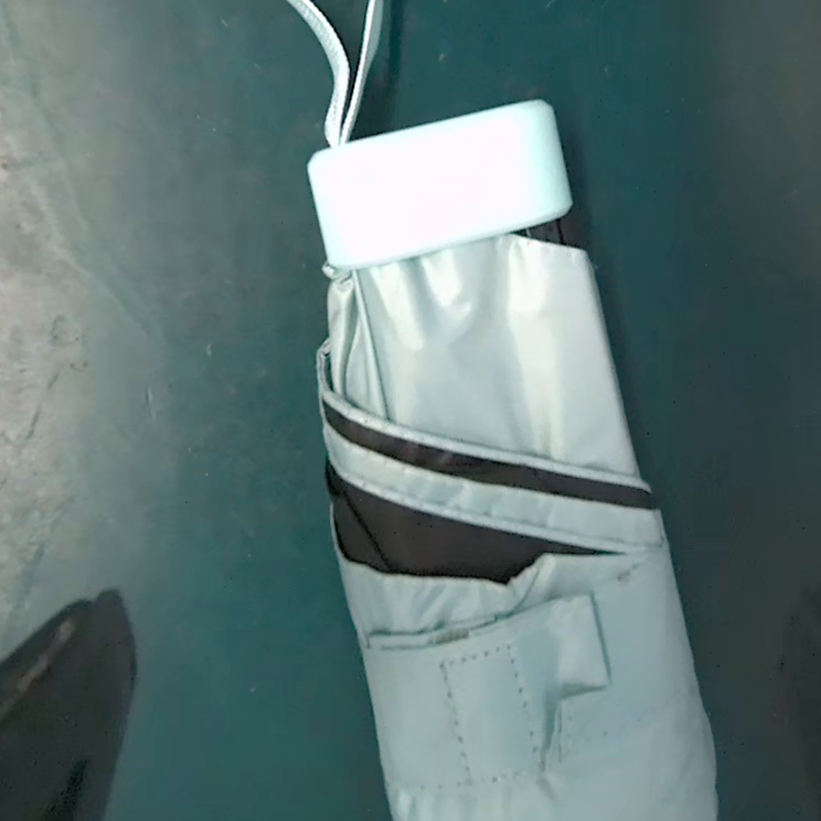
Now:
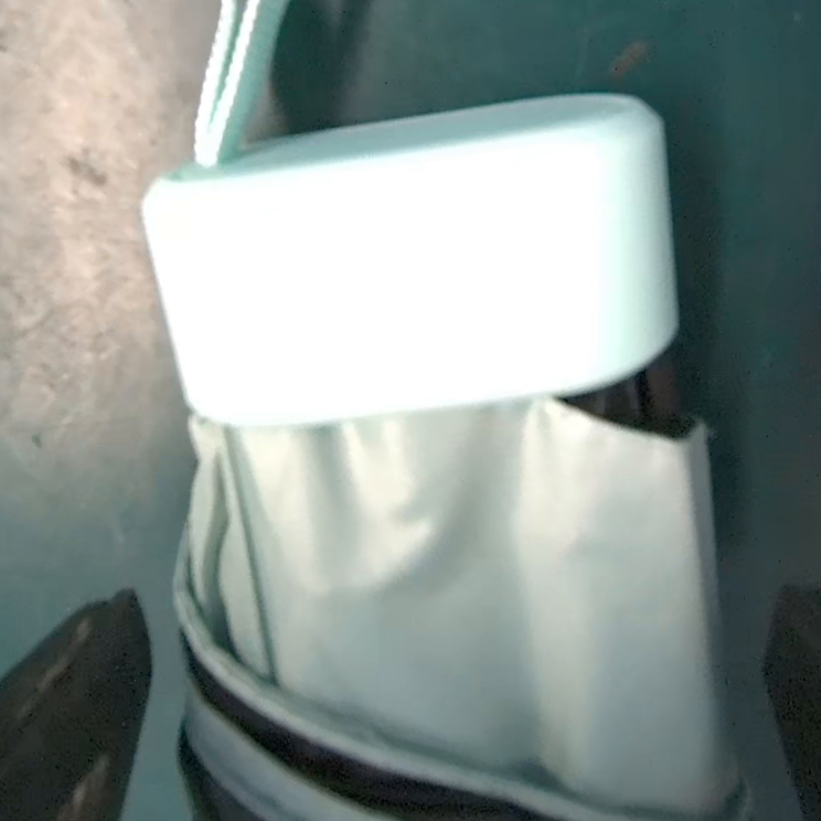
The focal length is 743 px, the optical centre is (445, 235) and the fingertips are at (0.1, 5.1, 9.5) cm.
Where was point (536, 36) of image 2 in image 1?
[483, 86]
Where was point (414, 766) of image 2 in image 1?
[470, 450]
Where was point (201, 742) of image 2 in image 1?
[352, 463]
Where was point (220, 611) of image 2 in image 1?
[357, 388]
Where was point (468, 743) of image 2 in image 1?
[497, 437]
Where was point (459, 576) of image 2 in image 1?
[483, 338]
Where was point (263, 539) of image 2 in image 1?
[382, 329]
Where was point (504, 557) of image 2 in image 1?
[504, 325]
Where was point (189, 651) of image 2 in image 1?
[334, 414]
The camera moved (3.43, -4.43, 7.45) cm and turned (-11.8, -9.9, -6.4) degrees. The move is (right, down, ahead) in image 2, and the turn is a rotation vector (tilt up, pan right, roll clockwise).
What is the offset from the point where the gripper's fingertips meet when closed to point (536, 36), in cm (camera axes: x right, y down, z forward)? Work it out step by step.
In image 1: (483, 86)
Lens distortion: small
Without the rotation = (483, 86) rotated by (11.8, 9.9, 6.4) degrees = (649, -76)
Shift in x = 649 − 536 = 113 px
Pixels from centre = 649 − 445 = 204 px
Depth = (focal length × move right − pixels from centre × move ahead) / shift = (743 × 3.43 − 204 × 7.45) / 113 = (2548.49 − 1519.8) / 113 = 1028.69 / 113 = 9.1 cm
Right of the camera = (x − centre x) × depth / focal length = (536 − 445) × 9.1 / 743 = 1.1 cm
Down from the camera = (y − centre y) × depth / focal length = (36 − 235) × 9.1 / 743 = -2.4 cm
Offset = (right, down, depth) − fingertips = (1.1, -2.4, 9.1) − (0.1, 5.1, 9.5) = (1.0, -7.5, -0.4) cm
Is that point where the fingertips would close? no
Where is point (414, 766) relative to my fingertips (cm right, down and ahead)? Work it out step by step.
In image 1: (470, 450)
Lens distortion: small
Without the rotation = (470, 450) rotated by (11.8, 9.9, 6.4) degrees = (582, 302)
Shift in y = 302 − 766 = -464 px
Pixels from centre = 302 − 235 = 67 px
Depth = (focal length × move down − pixels from centre × move ahead) / shift = (743 × (-4.43) − 67 × 7.45) / (-464) = (-3291.49 − 499.15) / (-464) = -3790.64 / (-464) = 8.2 cm
Right of the camera ≈ -0.3 cm
Down from the camera ≈ 5.5 cm
Offset = (right, down, depth) − fingertips = (-0.3, 5.5, 8.2) − (0.1, 5.1, 9.5) = (-0.4, 0.4, -1.3) cm
Is that point where the fingertips would close? yes
